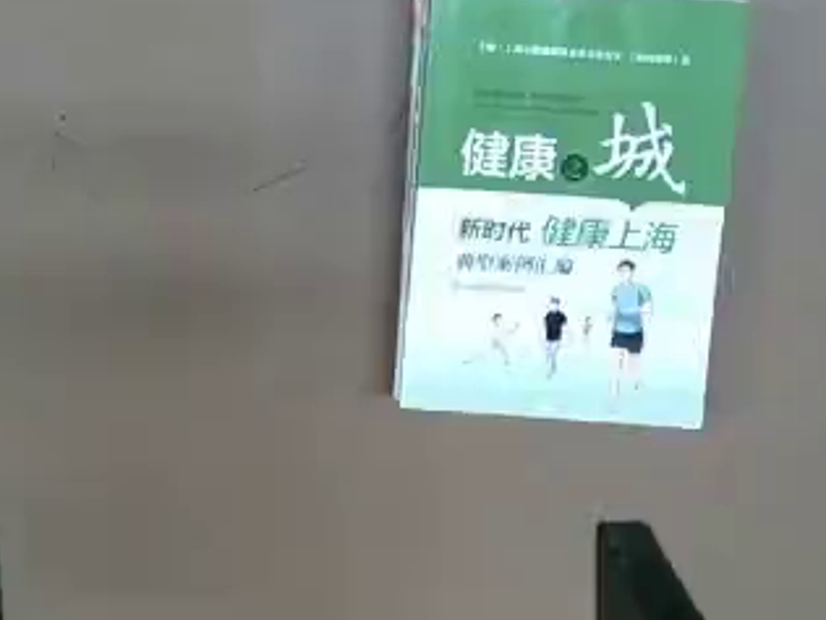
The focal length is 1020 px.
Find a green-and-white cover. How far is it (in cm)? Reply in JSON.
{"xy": [576, 111], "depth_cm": 55.0}
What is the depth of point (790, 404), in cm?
61.7
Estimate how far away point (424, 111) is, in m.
0.549
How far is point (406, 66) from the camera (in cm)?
58.6
